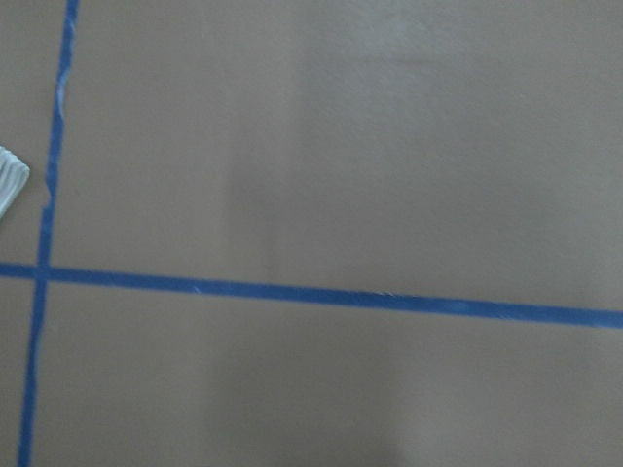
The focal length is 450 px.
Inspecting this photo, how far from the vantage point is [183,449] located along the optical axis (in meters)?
0.294

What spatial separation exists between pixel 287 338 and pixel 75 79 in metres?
0.239

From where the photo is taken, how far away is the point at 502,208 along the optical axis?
281mm

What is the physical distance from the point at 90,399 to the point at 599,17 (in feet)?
1.365

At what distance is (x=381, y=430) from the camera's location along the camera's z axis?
280 millimetres

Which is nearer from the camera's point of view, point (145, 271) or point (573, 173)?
point (573, 173)

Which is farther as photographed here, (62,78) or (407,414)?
(62,78)

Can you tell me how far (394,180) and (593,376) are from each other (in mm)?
167

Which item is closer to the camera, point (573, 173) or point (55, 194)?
point (573, 173)

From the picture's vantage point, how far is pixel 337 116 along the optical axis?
0.299 meters

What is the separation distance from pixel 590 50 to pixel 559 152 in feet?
0.225

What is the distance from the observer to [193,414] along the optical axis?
0.295 meters

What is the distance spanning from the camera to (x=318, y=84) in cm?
30.2

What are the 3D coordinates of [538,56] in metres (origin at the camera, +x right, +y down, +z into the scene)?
(0.144, -0.112, 0.286)

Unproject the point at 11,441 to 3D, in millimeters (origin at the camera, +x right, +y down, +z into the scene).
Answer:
(-209, 145, 310)

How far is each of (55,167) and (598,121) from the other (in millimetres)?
363

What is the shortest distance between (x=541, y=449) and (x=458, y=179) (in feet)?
0.560

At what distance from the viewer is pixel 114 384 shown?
30.3 centimetres

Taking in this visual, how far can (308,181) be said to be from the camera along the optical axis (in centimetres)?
29.8

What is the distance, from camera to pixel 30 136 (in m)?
0.325

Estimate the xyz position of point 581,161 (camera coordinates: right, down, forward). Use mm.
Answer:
(166, -44, 278)
